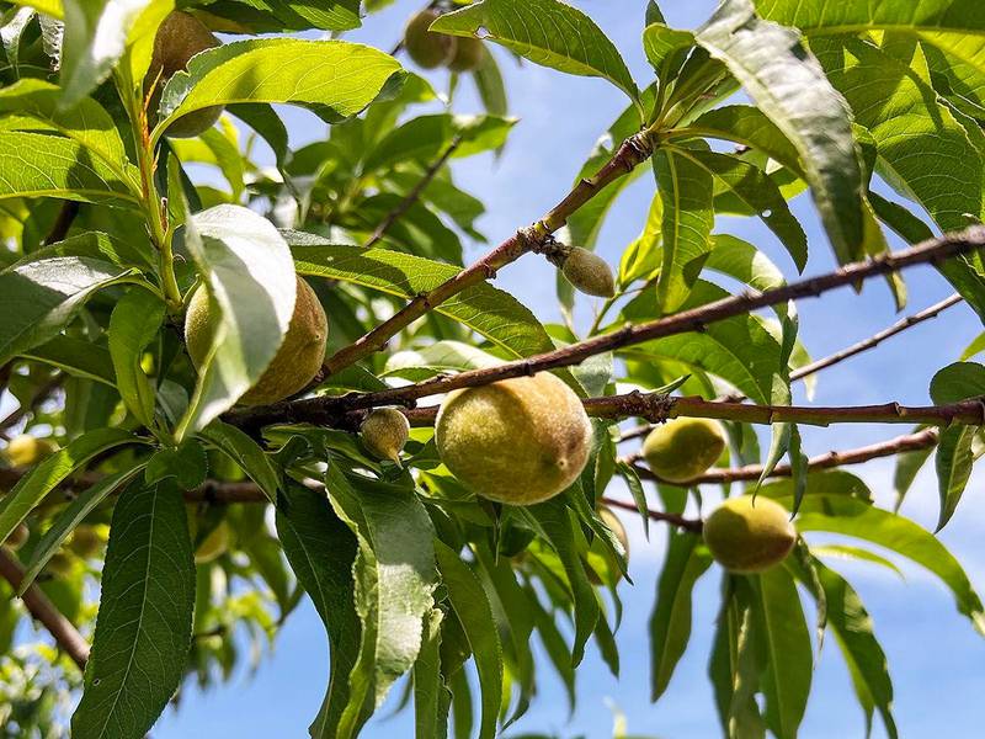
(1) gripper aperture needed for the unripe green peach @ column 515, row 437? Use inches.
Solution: 1.4 inches
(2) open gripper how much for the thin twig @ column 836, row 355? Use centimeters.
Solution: 0.3 centimeters
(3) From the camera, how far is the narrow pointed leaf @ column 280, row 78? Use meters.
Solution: 0.412 meters
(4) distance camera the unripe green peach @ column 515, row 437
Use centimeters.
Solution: 40.9 centimeters
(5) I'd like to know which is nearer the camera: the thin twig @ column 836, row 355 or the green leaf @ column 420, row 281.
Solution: the green leaf
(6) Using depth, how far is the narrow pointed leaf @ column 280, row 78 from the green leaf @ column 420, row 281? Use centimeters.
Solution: 7.1 centimeters
